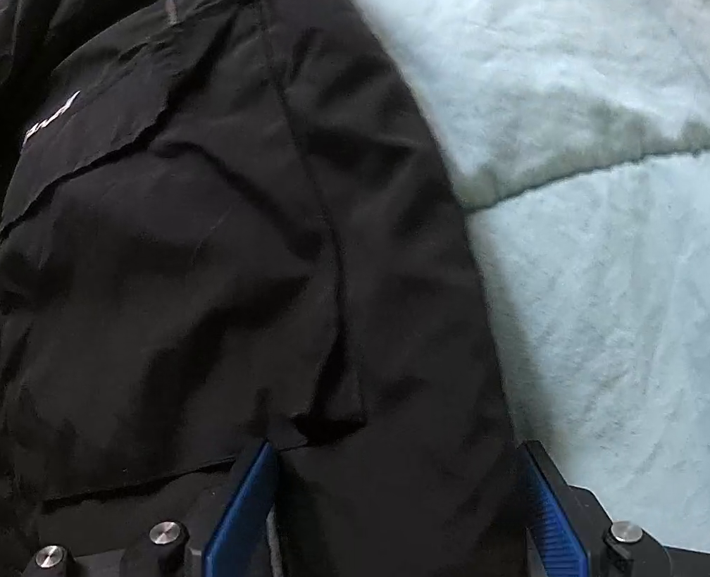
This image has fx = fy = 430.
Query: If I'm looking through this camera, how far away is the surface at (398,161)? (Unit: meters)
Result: Approx. 0.119m.
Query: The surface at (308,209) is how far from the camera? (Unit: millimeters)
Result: Approx. 125mm.
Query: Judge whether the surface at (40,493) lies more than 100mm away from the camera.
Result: Yes.
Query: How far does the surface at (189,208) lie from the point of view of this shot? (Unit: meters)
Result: Approx. 0.138m.
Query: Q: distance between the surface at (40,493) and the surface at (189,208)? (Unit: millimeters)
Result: Approx. 136mm.
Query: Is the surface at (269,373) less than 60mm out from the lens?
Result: No.
